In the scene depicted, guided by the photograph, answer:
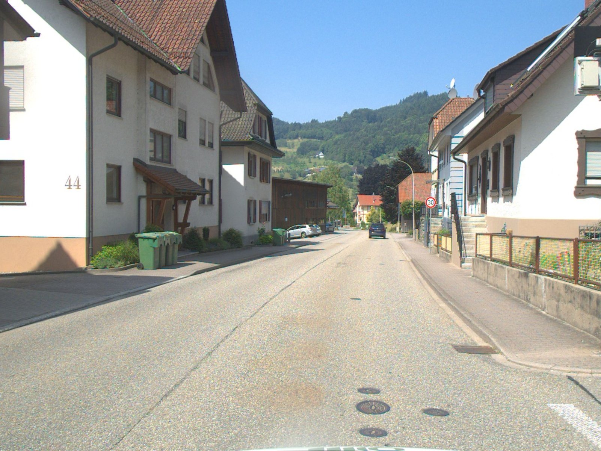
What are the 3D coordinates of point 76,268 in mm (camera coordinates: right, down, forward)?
(-6852, 1252, 18894)

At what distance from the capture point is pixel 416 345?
7.89 m

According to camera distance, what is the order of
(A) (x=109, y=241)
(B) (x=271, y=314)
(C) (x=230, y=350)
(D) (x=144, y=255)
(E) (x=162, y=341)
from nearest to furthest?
(C) (x=230, y=350)
(E) (x=162, y=341)
(B) (x=271, y=314)
(D) (x=144, y=255)
(A) (x=109, y=241)

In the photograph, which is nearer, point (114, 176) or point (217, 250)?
point (114, 176)

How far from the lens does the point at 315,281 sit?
16150 millimetres

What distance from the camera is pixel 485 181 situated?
23.0 m

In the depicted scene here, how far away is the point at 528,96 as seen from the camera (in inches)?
608

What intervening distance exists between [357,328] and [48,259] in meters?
13.6

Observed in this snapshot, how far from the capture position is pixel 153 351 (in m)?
7.36

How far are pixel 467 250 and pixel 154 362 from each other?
15.7 meters

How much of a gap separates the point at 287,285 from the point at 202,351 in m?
7.78

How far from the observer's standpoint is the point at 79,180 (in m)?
19.2

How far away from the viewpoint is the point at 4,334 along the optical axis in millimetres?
8832

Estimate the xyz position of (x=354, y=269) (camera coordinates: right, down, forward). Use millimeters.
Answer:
(1840, 1439, 20636)

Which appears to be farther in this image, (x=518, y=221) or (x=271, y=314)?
(x=518, y=221)

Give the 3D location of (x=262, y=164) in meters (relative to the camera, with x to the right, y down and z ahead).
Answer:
(-2.81, -4.33, 45.37)

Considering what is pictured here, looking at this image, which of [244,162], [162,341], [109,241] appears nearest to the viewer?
[162,341]

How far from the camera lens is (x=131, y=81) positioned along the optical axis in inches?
875

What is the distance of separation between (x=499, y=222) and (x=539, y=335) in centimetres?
1162

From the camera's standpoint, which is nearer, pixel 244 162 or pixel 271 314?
pixel 271 314

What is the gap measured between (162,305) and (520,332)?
6558 mm

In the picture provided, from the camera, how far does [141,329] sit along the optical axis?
892 centimetres

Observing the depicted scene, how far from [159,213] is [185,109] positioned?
202 inches
